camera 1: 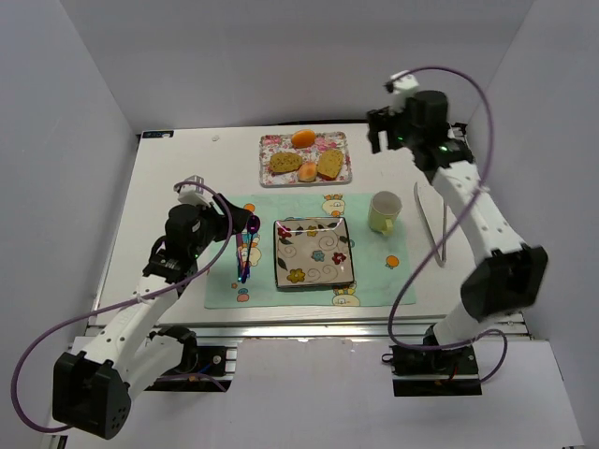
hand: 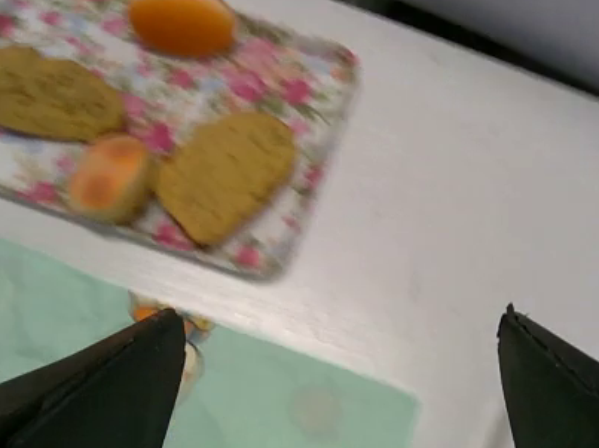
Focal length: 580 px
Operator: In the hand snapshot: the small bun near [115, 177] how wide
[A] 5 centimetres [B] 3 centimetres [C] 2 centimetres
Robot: [A] 5 centimetres
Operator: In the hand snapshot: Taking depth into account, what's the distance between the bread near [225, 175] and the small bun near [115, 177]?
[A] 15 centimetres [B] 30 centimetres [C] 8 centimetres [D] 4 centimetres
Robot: [C] 8 centimetres
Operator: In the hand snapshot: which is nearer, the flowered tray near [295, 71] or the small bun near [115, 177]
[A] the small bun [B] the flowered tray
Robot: [A] the small bun
